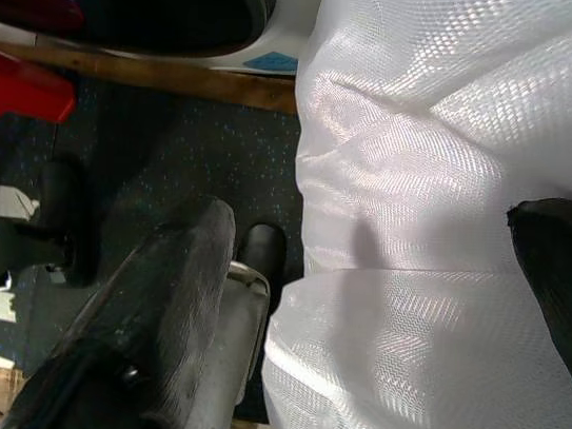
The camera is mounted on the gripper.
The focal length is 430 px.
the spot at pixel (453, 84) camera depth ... 98 millimeters
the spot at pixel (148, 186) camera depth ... 637 millimeters
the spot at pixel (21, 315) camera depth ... 689 millimeters
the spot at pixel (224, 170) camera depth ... 622 millimeters
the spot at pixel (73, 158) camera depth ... 646 millimeters
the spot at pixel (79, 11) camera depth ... 545 millimeters
